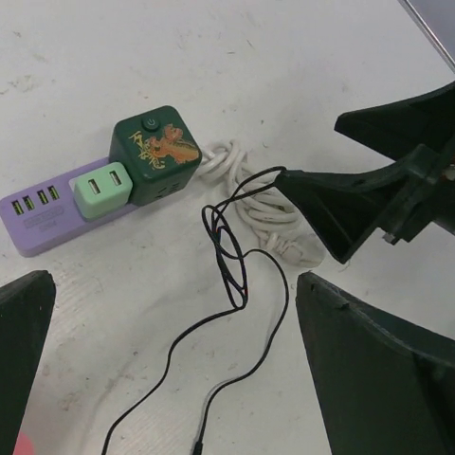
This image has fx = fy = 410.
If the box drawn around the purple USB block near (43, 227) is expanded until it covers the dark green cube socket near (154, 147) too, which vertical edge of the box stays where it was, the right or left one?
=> left
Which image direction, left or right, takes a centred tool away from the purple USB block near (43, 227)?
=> right
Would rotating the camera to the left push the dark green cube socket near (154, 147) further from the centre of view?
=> no
